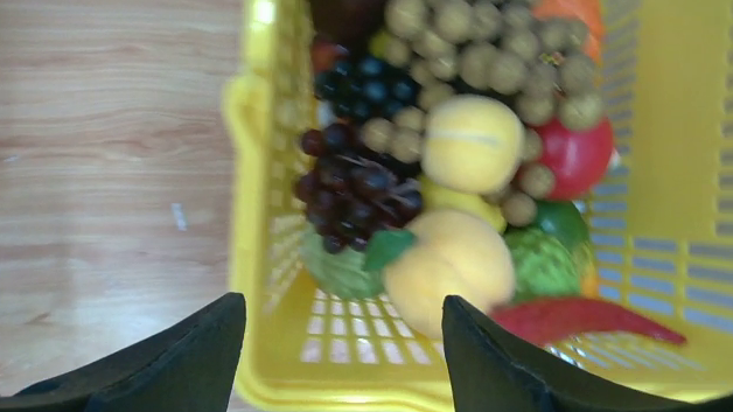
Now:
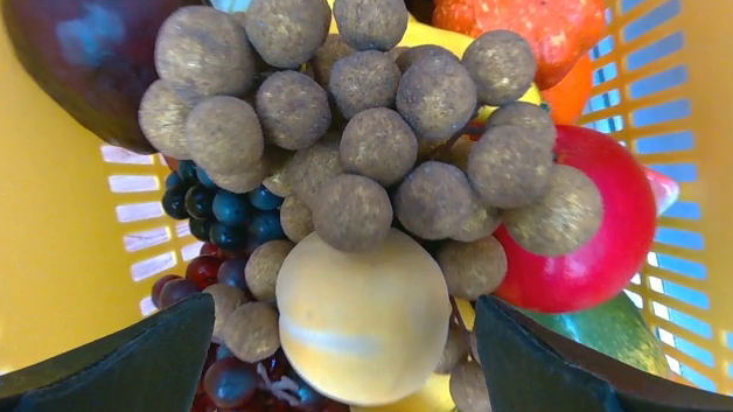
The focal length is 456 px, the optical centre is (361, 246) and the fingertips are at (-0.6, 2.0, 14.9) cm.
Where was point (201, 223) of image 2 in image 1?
[347, 100]
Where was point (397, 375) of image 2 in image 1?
[503, 165]
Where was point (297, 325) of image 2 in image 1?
[453, 129]
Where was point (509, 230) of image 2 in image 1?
[560, 112]
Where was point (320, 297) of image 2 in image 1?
[471, 115]
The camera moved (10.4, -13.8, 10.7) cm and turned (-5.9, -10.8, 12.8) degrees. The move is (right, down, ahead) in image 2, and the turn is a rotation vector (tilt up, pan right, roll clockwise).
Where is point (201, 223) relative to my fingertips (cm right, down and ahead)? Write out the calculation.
In image 1: (347, 100)
Lens distortion: small
Without the rotation = (347, 100) rotated by (5.9, 10.8, -12.8) degrees = (395, 43)
Shift in x = 395 - 201 = 194 px
Pixels from centre = 395 - 361 = 34 px
Depth = (focal length * move right - pixels from centre * move ahead) / shift = (456 * 10.4 - 34 * 10.7) / 194 = (4742.4 - 363.8) / 194 = 4378.6 / 194 = 22.6 cm
Right of the camera = (x - centre x) * depth / focal length = (201 - 361) * 22.6 / 456 = -7.9 cm
Down from the camera = (y - centre y) * depth / focal length = (223 - 246) * 22.6 / 456 = -1.1 cm
From the fingertips = (right, down, depth) - fingertips = (-7.9, -1.1, 22.6) - (-0.6, 2.0, 14.9) = (-7.3, -3.1, 7.7) cm
Is that point where the fingertips would close? no
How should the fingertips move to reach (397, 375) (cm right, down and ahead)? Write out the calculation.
In image 1: (503, 165)
Lens distortion: small
Without the rotation = (503, 165) rotated by (5.9, 10.8, -12.8) degrees = (579, 64)
Shift in y = 64 - 375 = -311 px
Pixels from centre = 64 - 246 = -182 px
Depth = (focal length * move down - pixels from centre * move ahead) / shift = (456 * (-13.8) - (-182) * 10.7) / (-311) = (-6292.8 - (-1947.4)) / (-311) = -4345.4 / (-311) = 14.0 cm
Right of the camera = (x - centre x) * depth / focal length = (397 - 361) * 14.0 / 456 = 1.1 cm
Down from the camera = (y - centre y) * depth / focal length = (375 - 246) * 14.0 / 456 = 4.0 cm
From the fingertips = (right, down, depth) - fingertips = (1.1, 4.0, 14.0) - (-0.6, 2.0, 14.9) = (1.7, 2.0, -0.9) cm
Is that point where the fingertips would close? yes
